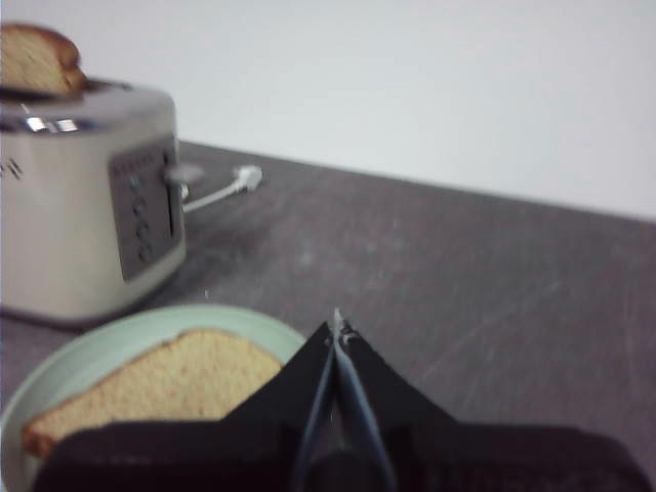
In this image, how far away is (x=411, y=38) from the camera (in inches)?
26.91

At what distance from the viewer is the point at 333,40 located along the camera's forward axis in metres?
0.714

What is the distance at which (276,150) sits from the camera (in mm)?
824

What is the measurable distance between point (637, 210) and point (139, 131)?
70.1 cm

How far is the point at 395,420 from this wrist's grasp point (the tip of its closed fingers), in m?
0.056

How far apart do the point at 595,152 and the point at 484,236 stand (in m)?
0.237

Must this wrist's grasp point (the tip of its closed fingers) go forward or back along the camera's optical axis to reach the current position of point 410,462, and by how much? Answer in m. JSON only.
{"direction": "back", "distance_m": 0.075}

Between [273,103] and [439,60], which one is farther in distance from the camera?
[273,103]

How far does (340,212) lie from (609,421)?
0.397m

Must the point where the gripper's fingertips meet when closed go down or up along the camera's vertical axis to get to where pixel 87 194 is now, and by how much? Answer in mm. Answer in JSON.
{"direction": "up", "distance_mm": 61}

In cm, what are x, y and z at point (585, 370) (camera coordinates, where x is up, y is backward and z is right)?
(-10.6, -39.2, 21.0)

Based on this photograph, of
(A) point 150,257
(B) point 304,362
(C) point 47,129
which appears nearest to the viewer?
(B) point 304,362

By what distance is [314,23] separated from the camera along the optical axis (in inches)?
27.98

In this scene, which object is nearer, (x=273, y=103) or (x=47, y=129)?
(x=47, y=129)

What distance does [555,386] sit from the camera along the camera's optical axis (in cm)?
37.1

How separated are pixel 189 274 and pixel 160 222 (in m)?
0.091

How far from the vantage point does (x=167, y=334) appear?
0.370m

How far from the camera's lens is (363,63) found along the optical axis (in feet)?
2.353

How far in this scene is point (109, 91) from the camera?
383mm

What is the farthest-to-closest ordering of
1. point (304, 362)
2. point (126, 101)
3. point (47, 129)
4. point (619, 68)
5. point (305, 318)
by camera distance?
point (619, 68), point (305, 318), point (126, 101), point (47, 129), point (304, 362)

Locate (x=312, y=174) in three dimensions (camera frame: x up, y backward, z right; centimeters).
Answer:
(11.6, -76.8, -4.0)

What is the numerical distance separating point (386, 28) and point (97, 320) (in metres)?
0.561

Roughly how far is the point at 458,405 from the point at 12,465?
0.940 feet

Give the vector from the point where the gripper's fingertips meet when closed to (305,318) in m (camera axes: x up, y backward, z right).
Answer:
(-0.042, -0.293, -0.028)

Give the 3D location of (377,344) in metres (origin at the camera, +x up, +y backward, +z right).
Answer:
(-0.087, -0.400, 0.036)

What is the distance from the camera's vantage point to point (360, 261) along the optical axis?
0.526 meters
